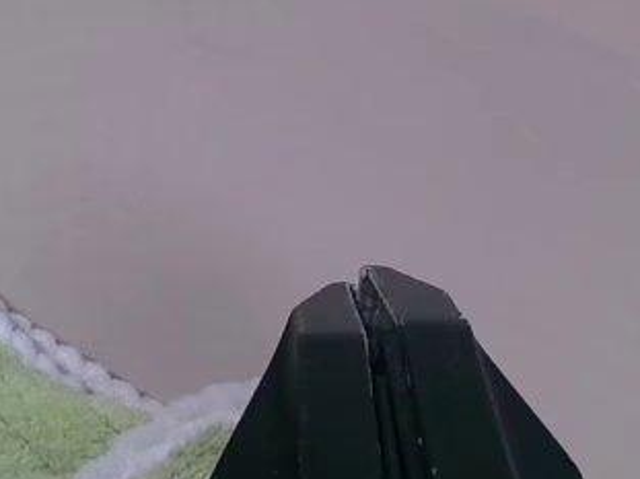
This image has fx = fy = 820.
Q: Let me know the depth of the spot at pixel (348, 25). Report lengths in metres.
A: 0.402 m
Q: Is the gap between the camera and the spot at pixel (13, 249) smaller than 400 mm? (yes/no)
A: Yes
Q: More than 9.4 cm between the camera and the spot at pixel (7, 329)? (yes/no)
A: Yes
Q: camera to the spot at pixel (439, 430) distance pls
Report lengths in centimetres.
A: 6.5 cm
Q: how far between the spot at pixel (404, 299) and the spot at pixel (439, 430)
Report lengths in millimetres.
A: 20 mm
